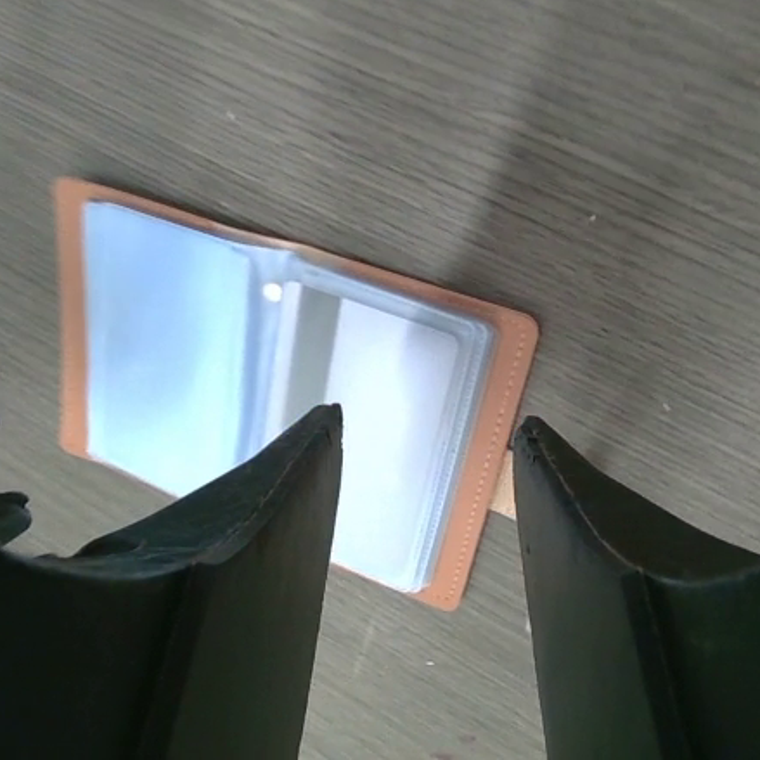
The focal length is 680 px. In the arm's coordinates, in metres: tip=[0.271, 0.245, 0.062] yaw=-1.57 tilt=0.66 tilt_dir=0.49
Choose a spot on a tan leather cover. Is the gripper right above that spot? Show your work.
Tan leather cover: pixel (516, 331)
Going straight down, the gripper lands at: (480, 366)
Error right in the picture ≈ 0.009 m
Error up in the picture ≈ 0.011 m
Picture right, in the arm's axes = (cos(yaw), sin(yaw)) = (cos(-1.57), sin(-1.57)) = (0.001, -1.000)
Picture up, in the arm's axes = (-sin(yaw), cos(yaw)) = (1.000, 0.001)
Move = error right * picture right + error up * picture up = 0.009 * (0.001, -1.000) + 0.011 * (1.000, 0.001) = (0.011, -0.009) m
Goal = tip + move = (0.271, 0.245) + (0.011, -0.009) = (0.282, 0.236) m
Distance to move = sqrt(0.011^2 + (-0.009)^2) = 0.014 m
Lined up (within 0.02 m)? 0.014 < 0.02, so yes
